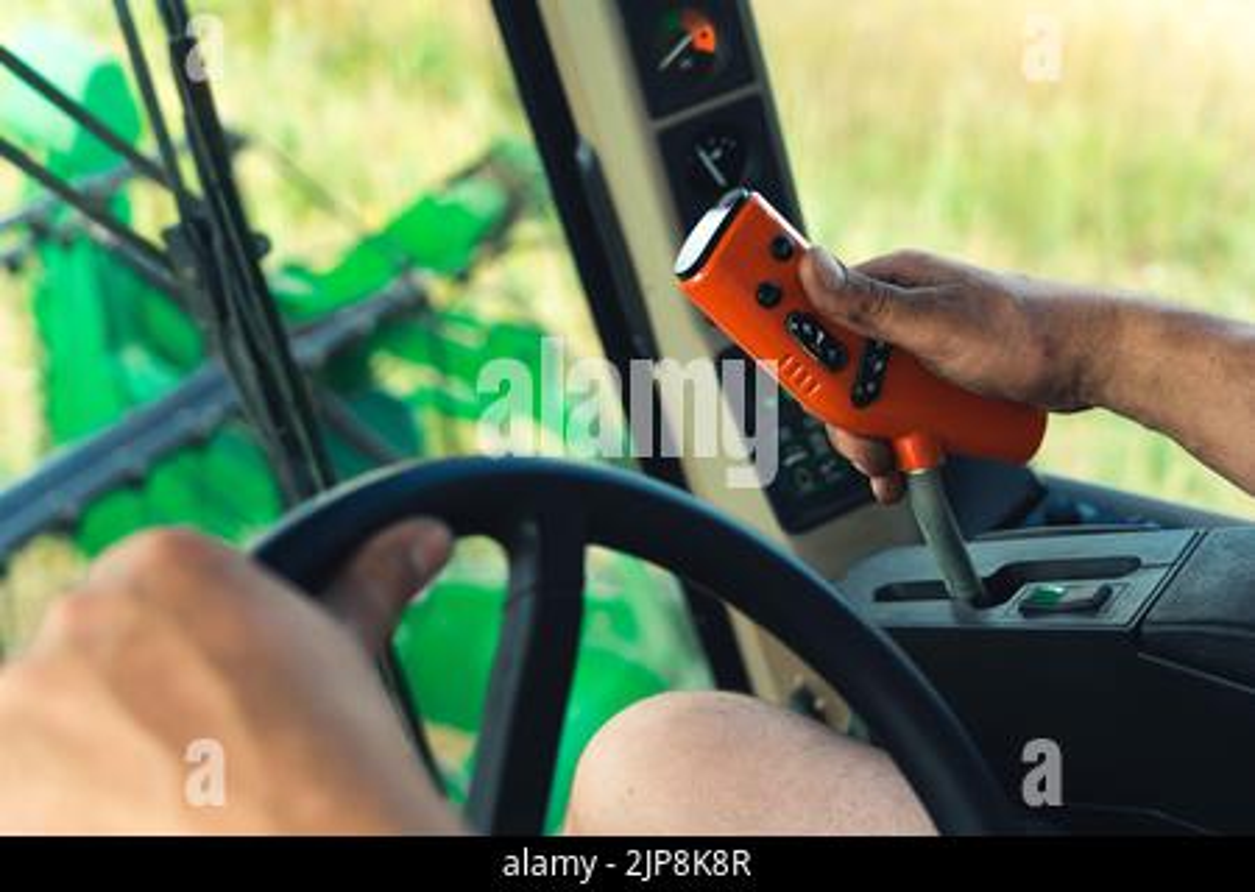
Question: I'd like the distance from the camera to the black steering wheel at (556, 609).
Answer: approx. 1.15 m

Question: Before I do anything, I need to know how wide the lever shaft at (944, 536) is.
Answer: approx. 0.02 m

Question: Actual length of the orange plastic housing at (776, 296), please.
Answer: approx. 0.19 m

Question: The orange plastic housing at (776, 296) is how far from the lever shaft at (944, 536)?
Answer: approx. 0.21 m

